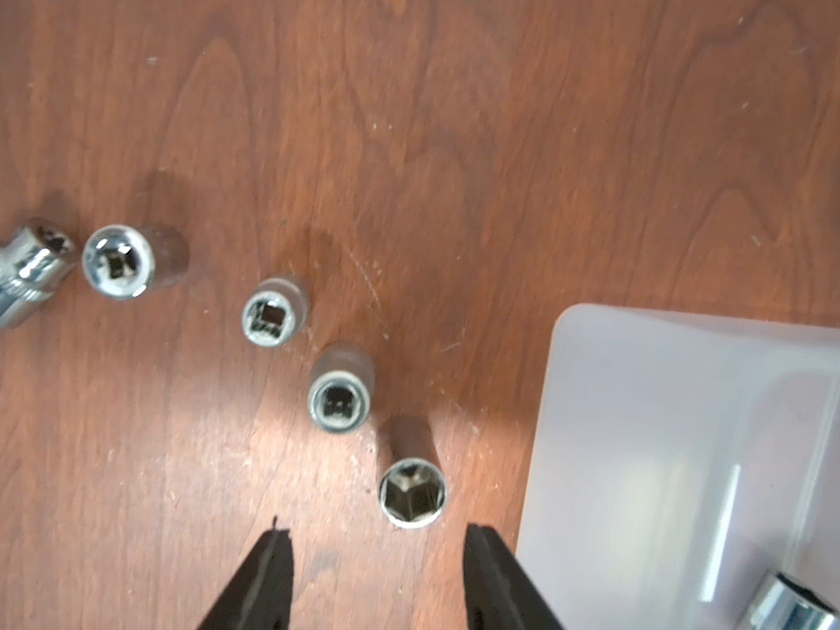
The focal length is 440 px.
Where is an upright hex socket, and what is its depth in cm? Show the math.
Pixel: (414, 494)
Opposite edges: (378, 472), (441, 472)
Apparent span = 441 - 378 = 63 px
True span ≈ 1.6 cm
Depth = focal length × true span / apparent span = 440 × 1.6 / 63 = 11.2 cm
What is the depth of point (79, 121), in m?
0.115
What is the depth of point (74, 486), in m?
0.131
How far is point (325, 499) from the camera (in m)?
0.137
